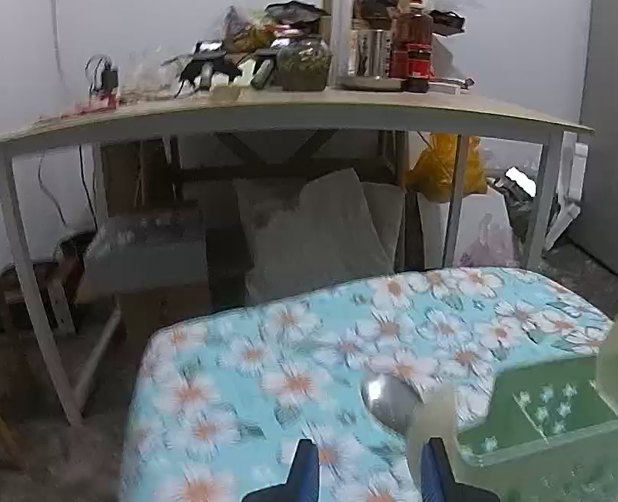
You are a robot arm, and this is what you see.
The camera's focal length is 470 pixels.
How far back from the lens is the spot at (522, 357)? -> Approx. 46.1 centimetres
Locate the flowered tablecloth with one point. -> (230, 403)
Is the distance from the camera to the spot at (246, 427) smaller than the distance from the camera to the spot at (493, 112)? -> Yes
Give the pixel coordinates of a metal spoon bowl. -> (392, 399)
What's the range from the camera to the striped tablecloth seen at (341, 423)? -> No striped tablecloth in view
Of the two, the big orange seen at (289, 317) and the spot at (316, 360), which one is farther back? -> Not in frame
